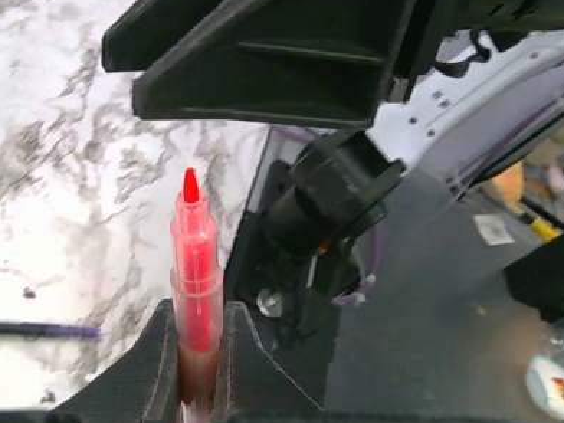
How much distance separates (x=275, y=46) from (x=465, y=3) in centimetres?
7.8

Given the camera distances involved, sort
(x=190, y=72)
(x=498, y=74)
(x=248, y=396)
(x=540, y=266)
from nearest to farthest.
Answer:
1. (x=248, y=396)
2. (x=190, y=72)
3. (x=498, y=74)
4. (x=540, y=266)

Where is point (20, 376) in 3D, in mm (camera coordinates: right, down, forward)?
(-177, 112, 363)

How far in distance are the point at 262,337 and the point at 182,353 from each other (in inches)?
15.65

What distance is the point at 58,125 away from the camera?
1.635ft

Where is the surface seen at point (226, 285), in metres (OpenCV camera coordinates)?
(-0.051, 0.068, 0.510)

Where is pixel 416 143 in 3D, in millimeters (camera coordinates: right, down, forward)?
(108, -55, 473)

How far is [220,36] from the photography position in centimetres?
16.9

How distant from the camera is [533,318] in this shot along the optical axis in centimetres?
77.9

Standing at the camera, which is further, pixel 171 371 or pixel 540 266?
pixel 540 266

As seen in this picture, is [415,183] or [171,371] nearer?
[171,371]

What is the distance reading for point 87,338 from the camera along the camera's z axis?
40.5 centimetres

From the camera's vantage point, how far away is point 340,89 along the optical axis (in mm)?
198

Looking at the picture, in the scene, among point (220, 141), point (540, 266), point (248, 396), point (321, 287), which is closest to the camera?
point (248, 396)

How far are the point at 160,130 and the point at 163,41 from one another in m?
0.38

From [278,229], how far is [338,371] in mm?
146

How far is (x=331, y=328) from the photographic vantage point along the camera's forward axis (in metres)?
0.55

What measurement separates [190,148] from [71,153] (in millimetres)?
130

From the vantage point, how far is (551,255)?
29.61 inches

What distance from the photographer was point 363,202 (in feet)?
1.55

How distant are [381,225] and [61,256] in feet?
1.31

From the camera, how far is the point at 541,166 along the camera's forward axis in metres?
1.07

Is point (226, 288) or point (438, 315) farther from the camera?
point (438, 315)
